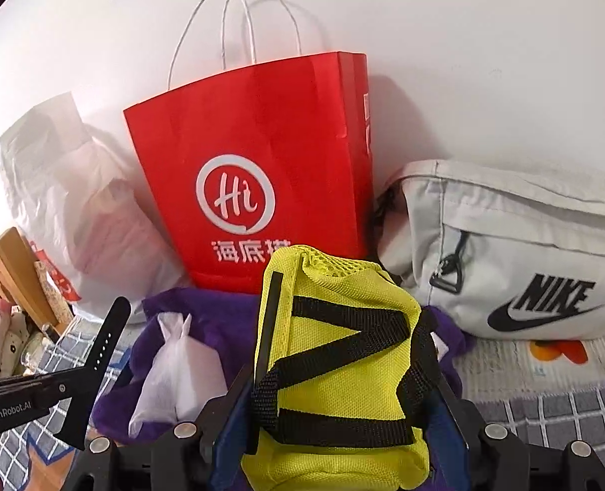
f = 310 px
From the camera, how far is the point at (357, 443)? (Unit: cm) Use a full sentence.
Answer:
The camera is separated from the point at (357, 443) by 7.9 cm.
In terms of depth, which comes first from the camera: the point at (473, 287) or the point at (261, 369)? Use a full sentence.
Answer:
Comparing the point at (473, 287) with the point at (261, 369), the nearer to the camera is the point at (261, 369).
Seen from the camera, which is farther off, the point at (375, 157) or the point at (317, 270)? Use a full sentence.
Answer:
Measured from the camera, the farther of the point at (375, 157) and the point at (317, 270) is the point at (375, 157).
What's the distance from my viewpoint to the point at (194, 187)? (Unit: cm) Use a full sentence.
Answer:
The point at (194, 187) appears at a camera distance of 29.8 cm.
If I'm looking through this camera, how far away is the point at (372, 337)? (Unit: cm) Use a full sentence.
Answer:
Judging by eye, the point at (372, 337) is 10.8 cm from the camera.
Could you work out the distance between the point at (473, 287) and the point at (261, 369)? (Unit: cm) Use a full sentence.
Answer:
The 3D distance between the point at (473, 287) and the point at (261, 369) comes to 23.8 cm.
